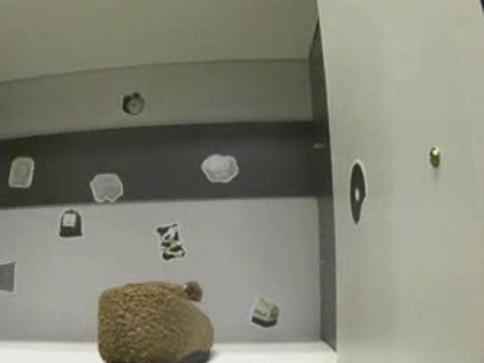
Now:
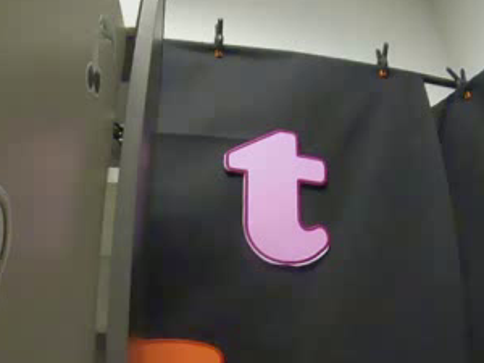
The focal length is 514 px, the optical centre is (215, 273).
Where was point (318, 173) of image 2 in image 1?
hidden
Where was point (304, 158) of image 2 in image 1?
hidden
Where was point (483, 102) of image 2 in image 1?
out of view
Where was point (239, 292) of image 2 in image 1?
hidden
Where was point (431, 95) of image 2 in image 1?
out of view
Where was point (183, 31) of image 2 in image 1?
out of view
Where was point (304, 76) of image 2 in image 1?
out of view
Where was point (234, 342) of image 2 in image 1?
hidden
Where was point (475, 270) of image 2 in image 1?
out of view
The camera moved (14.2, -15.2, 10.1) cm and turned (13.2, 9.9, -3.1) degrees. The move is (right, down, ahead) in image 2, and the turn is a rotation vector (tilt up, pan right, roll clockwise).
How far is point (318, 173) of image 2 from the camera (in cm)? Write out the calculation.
Same point in image 1: hidden, so can't triangulate
Depth by eye ~ 94.5 cm
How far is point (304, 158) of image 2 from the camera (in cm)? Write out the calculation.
Same point in image 1: hidden, so can't triangulate
Depth by eye ~ 95.4 cm
